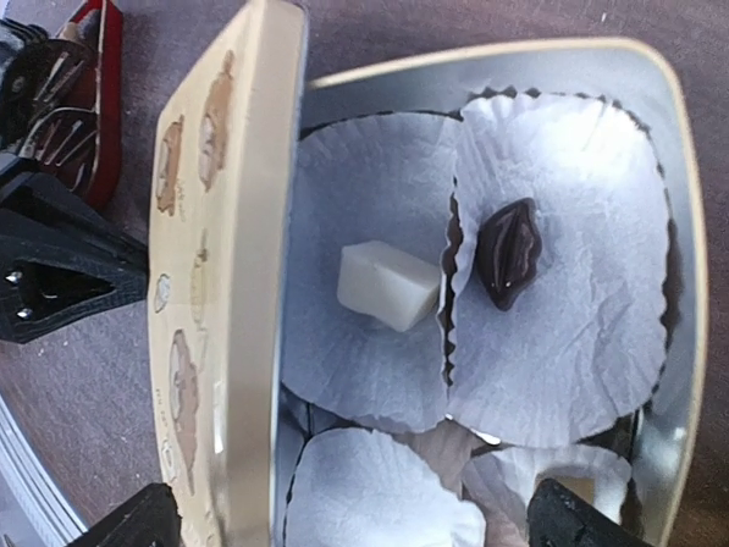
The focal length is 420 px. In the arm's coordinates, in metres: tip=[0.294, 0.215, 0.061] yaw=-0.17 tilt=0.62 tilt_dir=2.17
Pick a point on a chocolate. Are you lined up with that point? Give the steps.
Chocolate: pixel (508, 249)
Going straight down, the gripper lands at: (410, 452)
Gap right in the picture ≈ 0.033 m
Gap up in the picture ≈ 0.064 m
Picture right, in the arm's axes = (cos(yaw), sin(yaw)) = (cos(-0.17), sin(-0.17)) = (0.986, -0.169)
Picture up, in the arm's axes = (-sin(yaw), cos(yaw)) = (0.169, 0.986)
Move = gap right · picture right + gap up · picture up = 0.033 · (0.986, -0.169) + 0.064 · (0.169, 0.986) = (0.043, 0.058) m
New position = tip + move = (0.294, 0.215) + (0.043, 0.058) = (0.337, 0.273) m
Distance to move = √(0.043² + 0.058²) = 0.072 m
Lined up (within 0.02 m)? 0.072 ≥ 0.02, so no
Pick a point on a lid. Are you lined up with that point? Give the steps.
Lid: pixel (230, 122)
Going straight down, the gripper lands at: (410, 452)
Gap right in the picture ≈ -0.021 m
Gap up in the picture ≈ 0.094 m
Picture right, in the arm's axes = (cos(yaw), sin(yaw)) = (cos(-0.17), sin(-0.17)) = (0.986, -0.169)
Picture up, in the arm's axes = (-sin(yaw), cos(yaw)) = (0.169, 0.986)
Move = gap right · picture right + gap up · picture up = -0.021 · (0.986, -0.169) + 0.094 · (0.169, 0.986) = (-0.005, 0.096) m
New position = tip + move = (0.294, 0.215) + (-0.005, 0.096) = (0.289, 0.311) m
Distance to move = √((-0.005)² + 0.096²) = 0.096 m
Lined up (within 0.02 m)? 0.096 ≥ 0.02, so no
